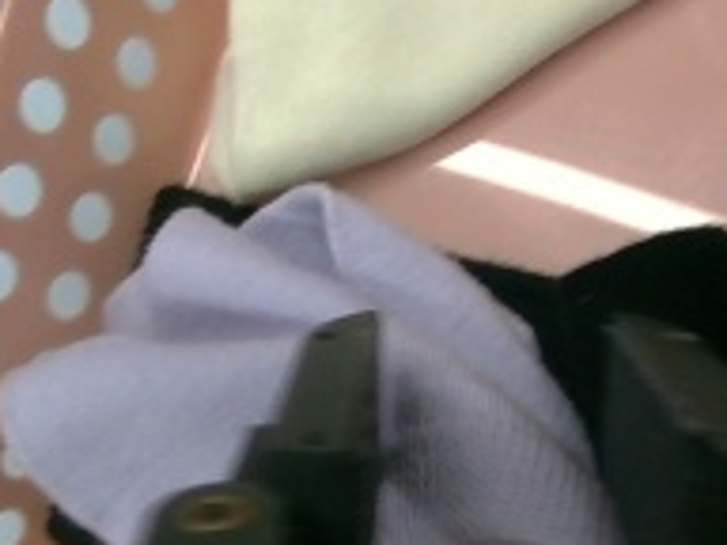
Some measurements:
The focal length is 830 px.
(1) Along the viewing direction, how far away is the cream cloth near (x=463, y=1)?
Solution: 13.9 centimetres.
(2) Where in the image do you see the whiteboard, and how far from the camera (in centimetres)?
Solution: There isn't a whiteboard in this view.
